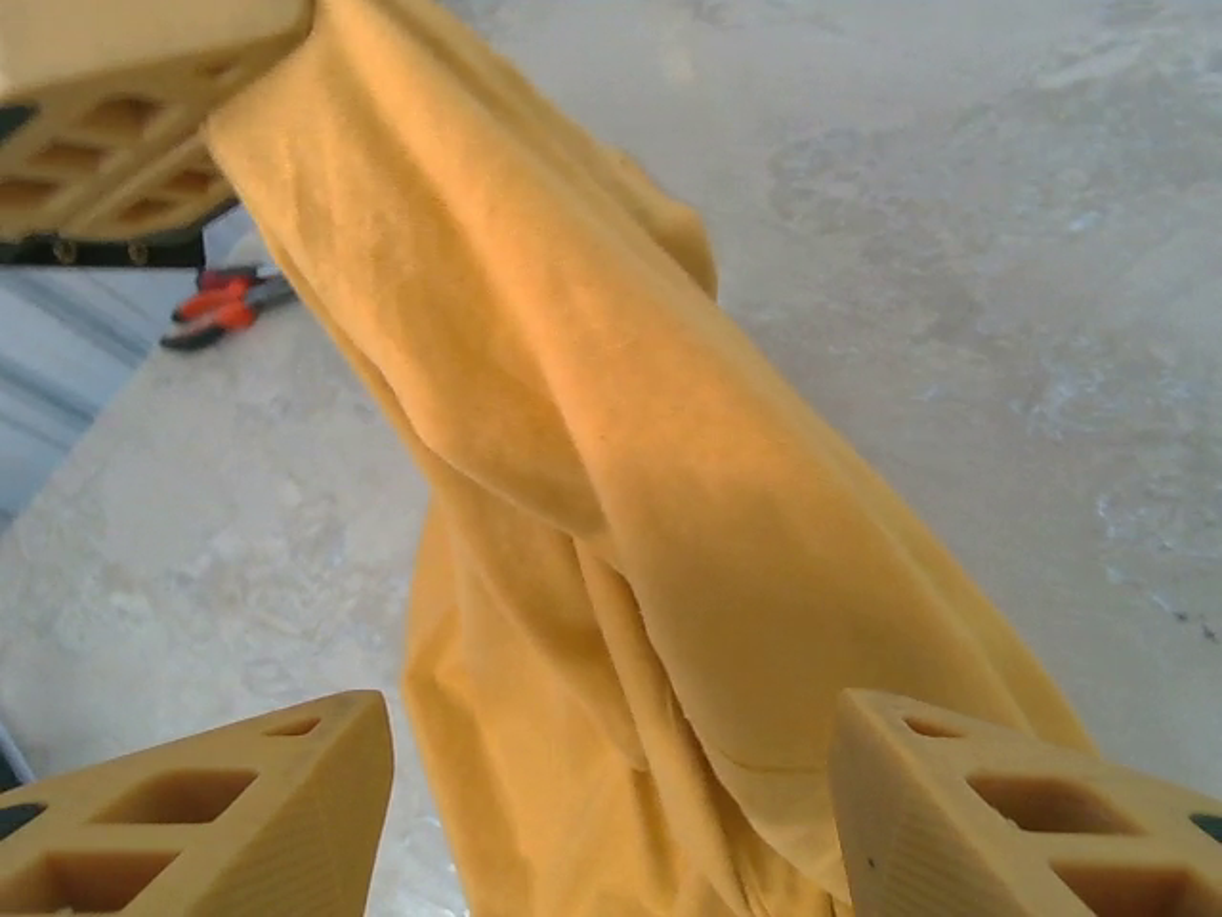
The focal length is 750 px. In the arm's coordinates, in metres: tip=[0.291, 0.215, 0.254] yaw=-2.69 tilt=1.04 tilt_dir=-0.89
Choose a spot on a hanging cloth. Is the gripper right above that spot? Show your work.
Hanging cloth: pixel (631, 516)
Going straight down, the gripper lands at: (710, 775)
Error right in the image ≈ 0.001 m
Error up in the image ≈ 0.032 m
Image right, in the arm's axes = (cos(yaw), sin(yaw)) = (cos(-2.69), sin(-2.69)) = (-0.900, -0.436)
Image up, in the arm's axes = (-sin(yaw), cos(yaw)) = (0.436, -0.900)
Move = error right × image right + error up × image up = 0.001 × (-0.900, -0.436) + 0.032 × (0.436, -0.900) = (0.013, -0.029) m
Goal = tip + move = (0.291, 0.215) + (0.013, -0.029) = (0.304, 0.186) m
Length of the move = √(0.013² + (-0.029)²) = 0.032 m
Lined up (within 0.02 m)? 0.032 ≥ 0.02, so no
